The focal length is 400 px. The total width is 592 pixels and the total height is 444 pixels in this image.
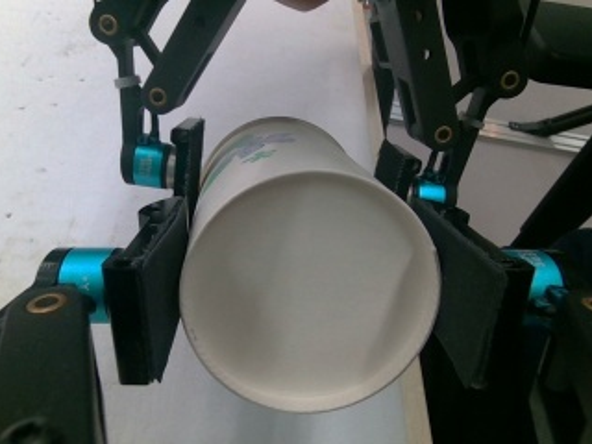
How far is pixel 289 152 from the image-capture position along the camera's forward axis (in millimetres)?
87

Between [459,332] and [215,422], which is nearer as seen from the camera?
[459,332]

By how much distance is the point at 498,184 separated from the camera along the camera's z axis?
3.628 feet

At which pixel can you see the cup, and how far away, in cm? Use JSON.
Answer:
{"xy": [306, 278], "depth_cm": 7.8}

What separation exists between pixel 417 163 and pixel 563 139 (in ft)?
4.450

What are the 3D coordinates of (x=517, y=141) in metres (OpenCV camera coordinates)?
(0.635, -0.233, 1.210)

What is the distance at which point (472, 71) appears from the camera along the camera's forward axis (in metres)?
0.124

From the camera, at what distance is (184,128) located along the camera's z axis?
0.404 ft

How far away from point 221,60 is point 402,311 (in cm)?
26.0

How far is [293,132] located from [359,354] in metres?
0.060

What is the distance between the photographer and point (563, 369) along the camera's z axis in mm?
69

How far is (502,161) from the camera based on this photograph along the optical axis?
1.154 meters

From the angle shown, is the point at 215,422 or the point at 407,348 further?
the point at 215,422

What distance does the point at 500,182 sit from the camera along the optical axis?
3.649 feet

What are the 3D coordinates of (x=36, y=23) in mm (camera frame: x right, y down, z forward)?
(-196, -150, 285)

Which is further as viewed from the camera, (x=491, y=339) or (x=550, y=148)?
(x=550, y=148)

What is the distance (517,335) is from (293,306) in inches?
1.60

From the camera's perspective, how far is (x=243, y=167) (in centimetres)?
8.6
